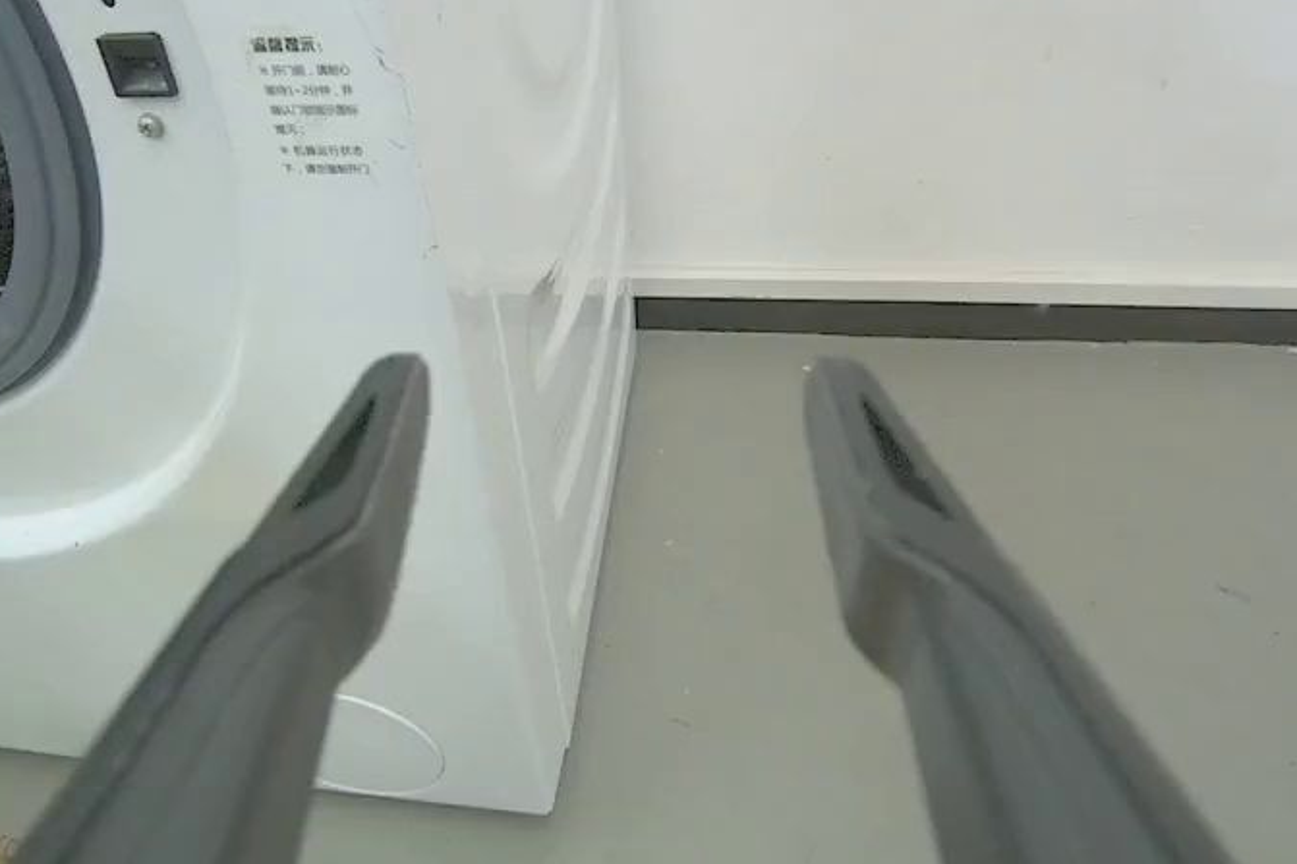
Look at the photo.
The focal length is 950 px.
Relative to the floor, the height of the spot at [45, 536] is 0.252 m.
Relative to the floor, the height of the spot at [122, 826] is 0.535 m.
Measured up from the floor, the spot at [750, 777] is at 0.000 m.
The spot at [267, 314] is 0.397 m above the floor.
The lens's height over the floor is 0.593 m.
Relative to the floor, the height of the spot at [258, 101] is 0.479 m.
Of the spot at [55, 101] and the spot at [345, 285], the spot at [55, 101] is higher.
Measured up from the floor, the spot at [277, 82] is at 0.485 m.
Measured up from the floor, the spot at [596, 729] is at 0.000 m.
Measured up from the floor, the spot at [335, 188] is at 0.449 m.
